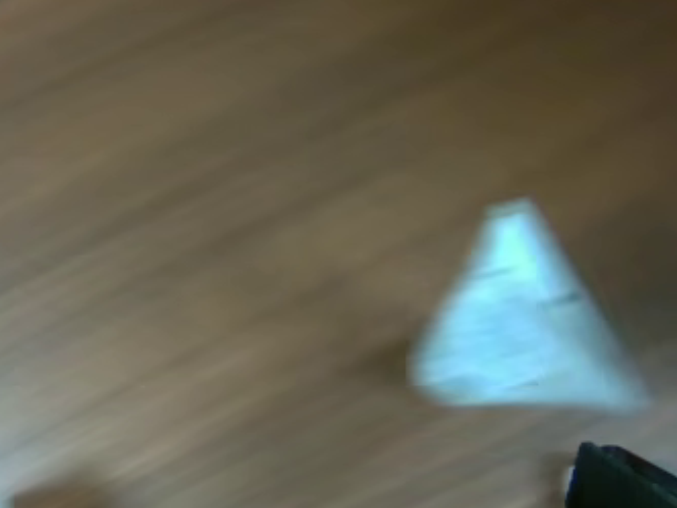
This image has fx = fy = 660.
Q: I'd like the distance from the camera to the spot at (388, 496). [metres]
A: ~0.408 metres
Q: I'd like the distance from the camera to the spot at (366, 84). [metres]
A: ~0.483 metres
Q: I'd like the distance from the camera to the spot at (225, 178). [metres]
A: ~0.461 metres
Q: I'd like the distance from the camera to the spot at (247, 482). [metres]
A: ~0.407 metres
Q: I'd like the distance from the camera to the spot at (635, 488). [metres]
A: ~0.087 metres
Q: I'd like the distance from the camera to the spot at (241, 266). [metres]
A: ~0.444 metres
